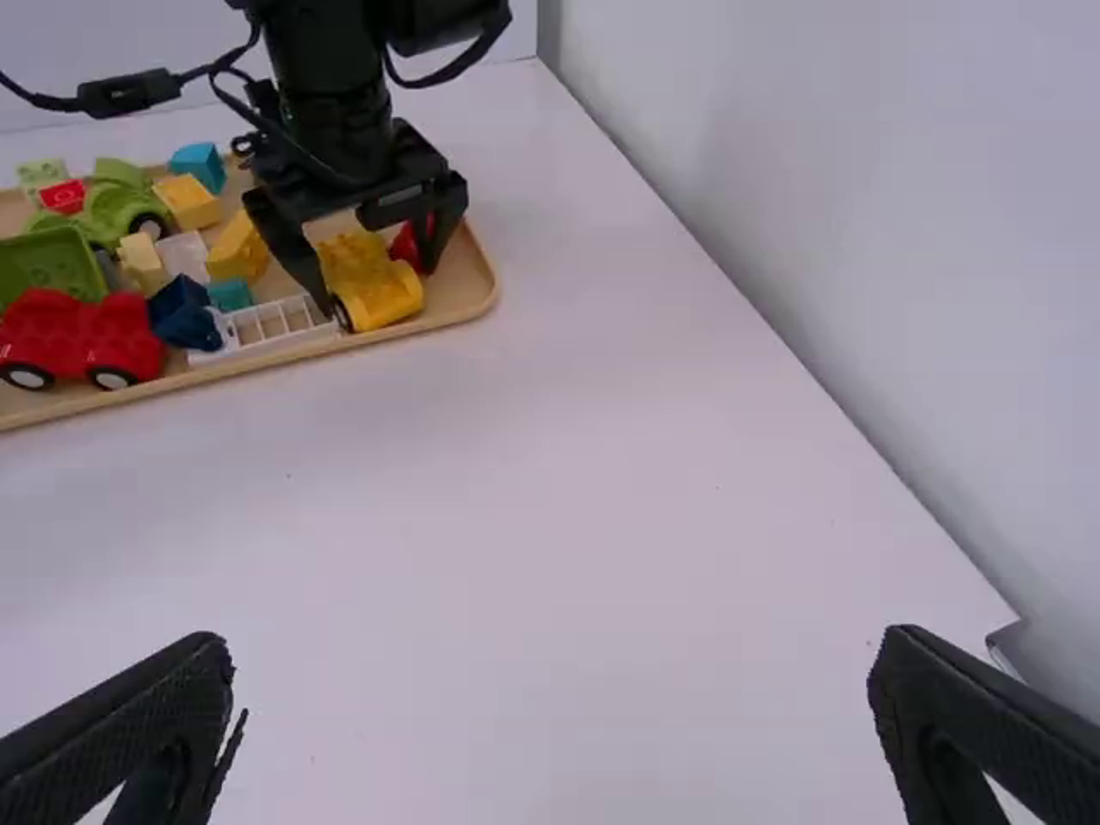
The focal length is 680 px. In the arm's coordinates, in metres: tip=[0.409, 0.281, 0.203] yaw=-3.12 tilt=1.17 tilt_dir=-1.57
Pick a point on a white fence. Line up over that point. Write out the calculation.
White fence: pixel (272, 323)
Spot straight below the gripper: below the image
Gap right in the image ~ -0.181 m
Gap up in the image ~ 0.311 m
Image right, in the arm's axes = (cos(yaw), sin(yaw)) = (cos(-3.12), sin(-3.12)) = (-1.000, -0.022)
Image up, in the arm's axes = (-sin(yaw), cos(yaw)) = (0.022, -1.000)
Move = gap right * image right + gap up * image up = -0.181 * (-1.000, -0.022) + 0.311 * (0.022, -1.000) = (0.188, -0.307) m
New position = tip + move = (0.409, 0.281) + (0.188, -0.307) = (0.597, -0.026) m
Length of the move = sqrt(0.188**2 + (-0.307)**2) = 0.360 m
Lined up before moving (within 0.02 m)? 0.360 >= 0.02, so no
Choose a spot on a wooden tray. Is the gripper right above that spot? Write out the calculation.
Wooden tray: pixel (471, 294)
Spot straight below the gripper: below the image
Gap right in the image ~ -0.052 m
Gap up in the image ~ 0.365 m
Image right, in the arm's axes = (cos(yaw), sin(yaw)) = (cos(-3.12), sin(-3.12)) = (-1.000, -0.022)
Image up, in the arm's axes = (-sin(yaw), cos(yaw)) = (0.022, -1.000)
Move = gap right * image right + gap up * image up = -0.052 * (-1.000, -0.022) + 0.365 * (0.022, -1.000) = (0.060, -0.364) m
New position = tip + move = (0.409, 0.281) + (0.060, -0.364) = (0.469, -0.083) m
Length of the move = sqrt(0.060**2 + (-0.364)**2) = 0.369 m
Lined up (within 0.02 m)? 0.369 >= 0.02, so no
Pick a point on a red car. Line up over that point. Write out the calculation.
Red car: pixel (78, 337)
Spot straight below the gripper: below the image
Gap right in the image ~ -0.287 m
Gap up in the image ~ 0.274 m
Image right, in the arm's axes = (cos(yaw), sin(yaw)) = (cos(-3.12), sin(-3.12)) = (-1.000, -0.022)
Image up, in the arm's axes = (-sin(yaw), cos(yaw)) = (0.022, -1.000)
Move = gap right * image right + gap up * image up = -0.287 * (-1.000, -0.022) + 0.274 * (0.022, -1.000) = (0.293, -0.268) m
New position = tip + move = (0.409, 0.281) + (0.293, -0.268) = (0.702, 0.013) m
Length of the move = sqrt(0.293**2 + (-0.268)**2) = 0.397 m
Lined up before moving (within 0.02 m)? 0.397 >= 0.02, so no
